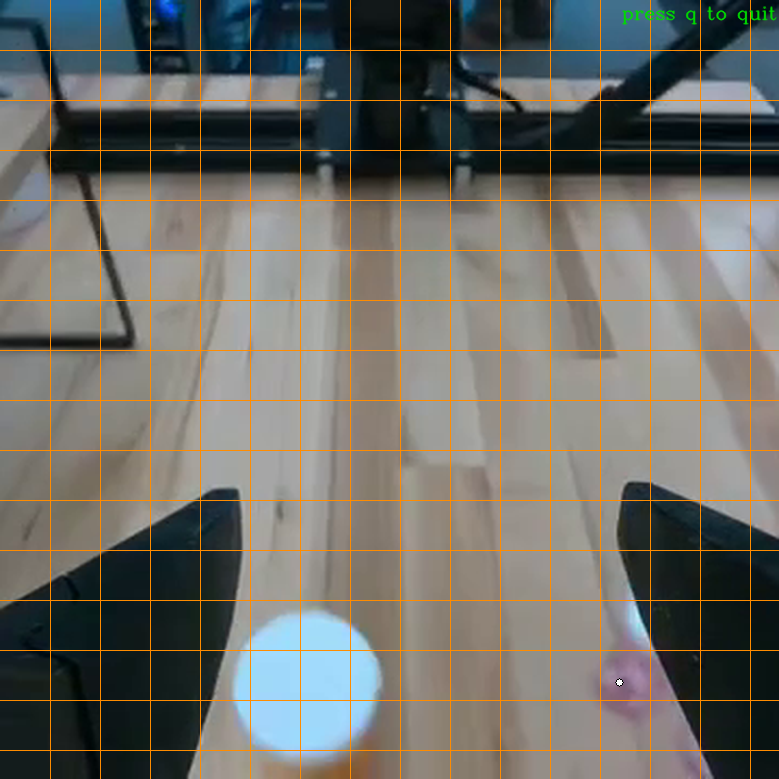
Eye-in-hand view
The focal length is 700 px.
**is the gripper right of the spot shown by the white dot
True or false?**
False.

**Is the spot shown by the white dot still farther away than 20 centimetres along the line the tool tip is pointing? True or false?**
False.

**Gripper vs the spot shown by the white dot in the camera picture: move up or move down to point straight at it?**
Down.

